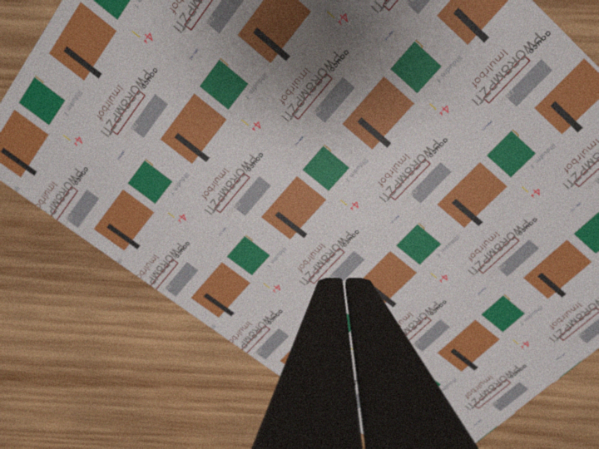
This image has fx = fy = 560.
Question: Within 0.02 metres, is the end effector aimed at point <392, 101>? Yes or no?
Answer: no

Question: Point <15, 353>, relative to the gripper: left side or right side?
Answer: left

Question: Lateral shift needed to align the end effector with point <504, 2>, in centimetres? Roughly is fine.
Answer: right by 7 centimetres

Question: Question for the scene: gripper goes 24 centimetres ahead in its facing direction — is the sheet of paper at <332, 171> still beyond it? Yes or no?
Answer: no

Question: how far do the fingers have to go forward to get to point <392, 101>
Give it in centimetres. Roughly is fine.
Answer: 12 centimetres

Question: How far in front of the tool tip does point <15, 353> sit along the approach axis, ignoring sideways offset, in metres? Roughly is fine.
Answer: 0.12 metres

